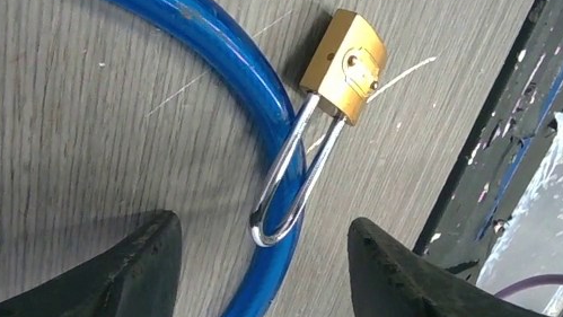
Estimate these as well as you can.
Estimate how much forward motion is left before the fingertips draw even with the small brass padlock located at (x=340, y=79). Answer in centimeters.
2.8 centimeters

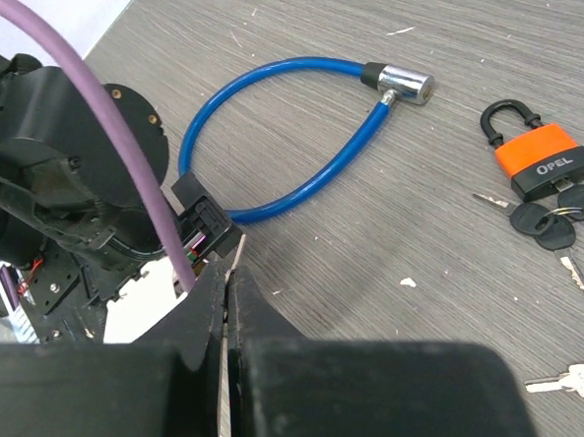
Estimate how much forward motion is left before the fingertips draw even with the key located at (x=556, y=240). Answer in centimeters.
8.4 centimeters

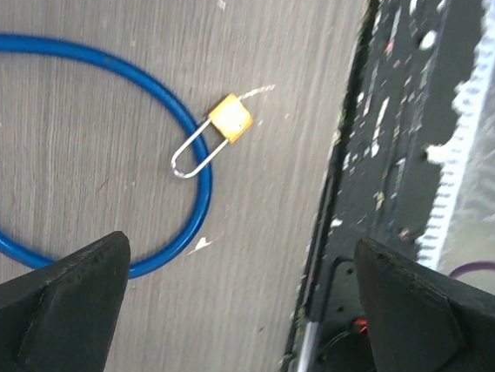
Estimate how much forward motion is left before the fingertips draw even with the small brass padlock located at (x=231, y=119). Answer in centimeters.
15.1 centimeters

